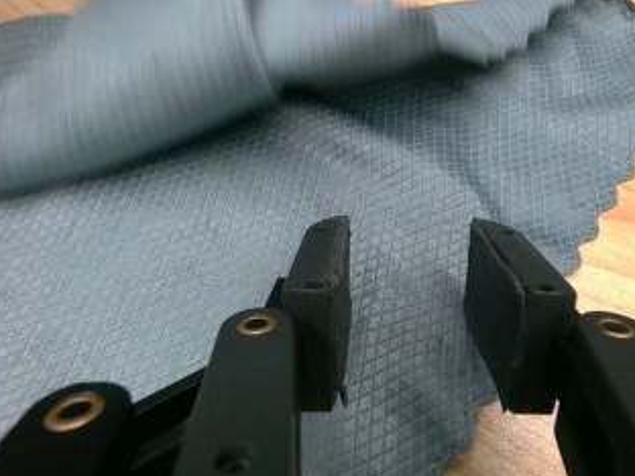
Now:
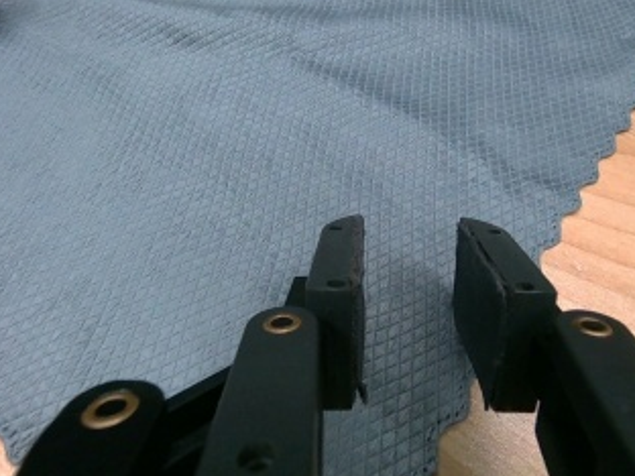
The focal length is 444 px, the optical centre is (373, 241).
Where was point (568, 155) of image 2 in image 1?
[566, 204]
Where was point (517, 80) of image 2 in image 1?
[517, 118]
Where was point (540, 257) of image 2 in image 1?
hidden
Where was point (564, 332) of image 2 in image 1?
on the gripper
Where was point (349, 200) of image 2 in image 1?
hidden
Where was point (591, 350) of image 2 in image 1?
on the gripper
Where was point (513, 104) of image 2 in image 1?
[512, 145]
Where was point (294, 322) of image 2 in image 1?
on the gripper
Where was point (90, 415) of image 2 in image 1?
on the gripper
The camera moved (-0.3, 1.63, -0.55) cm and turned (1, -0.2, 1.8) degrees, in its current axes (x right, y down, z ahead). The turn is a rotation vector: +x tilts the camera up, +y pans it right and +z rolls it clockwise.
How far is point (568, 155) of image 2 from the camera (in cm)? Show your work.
Same point in image 1: (566, 204)
Lens distortion: small
Corrected for the turn = (566, 204) rotated by (-1, 0.2, -1.8) degrees = (566, 206)
Parallax in y = 206 − 155 = 51 px
Pixels from centre = 206 − 241 = -35 px
Depth = (focal length × move down − pixels from centre × move ahead) ÷ parallax = (444 × 1.63 − (-35) × (-0.55)) ÷ 51 = (723.72 − 19.25) ÷ 51 = 704.47 ÷ 51 = 13.8 cm
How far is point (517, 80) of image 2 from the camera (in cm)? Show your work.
Same point in image 1: (517, 118)
Lens distortion: small
Corrected for the turn = (517, 118) rotated by (-1, 0.2, -1.8) degrees = (514, 122)
Parallax in y = 122 − 80 = 42 px
Pixels from centre = 122 − 241 = -119 px
Depth = (focal length × move down − pixels from centre × move ahead) ÷ parallax = (444 × 1.63 − (-119) × (-0.55)) ÷ 42 = (723.72 − 65.45) ÷ 42 = 658.27 ÷ 42 = 15.7 cm
